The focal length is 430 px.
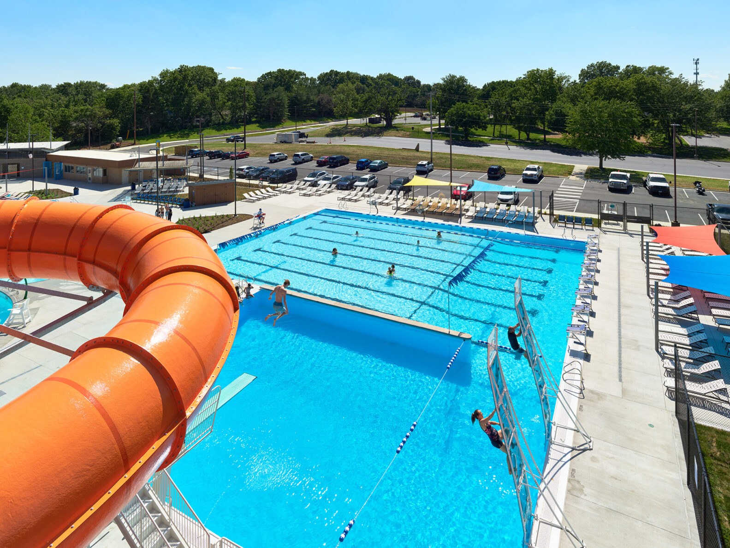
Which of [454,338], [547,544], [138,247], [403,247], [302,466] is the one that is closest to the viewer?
[138,247]

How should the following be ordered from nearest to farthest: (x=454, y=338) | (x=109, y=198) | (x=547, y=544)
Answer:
(x=547, y=544) < (x=454, y=338) < (x=109, y=198)

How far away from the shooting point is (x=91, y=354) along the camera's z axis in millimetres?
3396

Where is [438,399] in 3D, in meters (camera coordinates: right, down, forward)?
(2.02, 3.44, 11.91)

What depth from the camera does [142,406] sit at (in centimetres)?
317

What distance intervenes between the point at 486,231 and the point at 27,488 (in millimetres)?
25538

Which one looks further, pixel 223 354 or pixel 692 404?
pixel 692 404

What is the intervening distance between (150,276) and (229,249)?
19039mm

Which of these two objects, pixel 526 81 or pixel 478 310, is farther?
pixel 526 81

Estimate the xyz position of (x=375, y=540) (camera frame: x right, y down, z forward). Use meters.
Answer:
(0.20, 4.98, 8.11)

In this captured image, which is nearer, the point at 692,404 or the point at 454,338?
the point at 692,404

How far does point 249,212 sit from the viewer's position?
3025 centimetres

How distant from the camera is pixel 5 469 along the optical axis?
2.43 metres

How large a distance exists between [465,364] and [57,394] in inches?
459

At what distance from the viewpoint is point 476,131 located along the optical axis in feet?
242

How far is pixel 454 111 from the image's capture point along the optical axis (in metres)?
65.1

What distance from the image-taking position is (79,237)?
19.3 ft

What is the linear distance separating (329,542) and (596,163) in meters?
54.1

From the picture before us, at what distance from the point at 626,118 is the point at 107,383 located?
51942 millimetres

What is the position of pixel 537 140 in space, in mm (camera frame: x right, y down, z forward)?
(27420, -21319, 69188)

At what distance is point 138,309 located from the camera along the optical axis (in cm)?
405

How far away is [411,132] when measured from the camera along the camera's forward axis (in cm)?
7412

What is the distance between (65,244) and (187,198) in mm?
31075
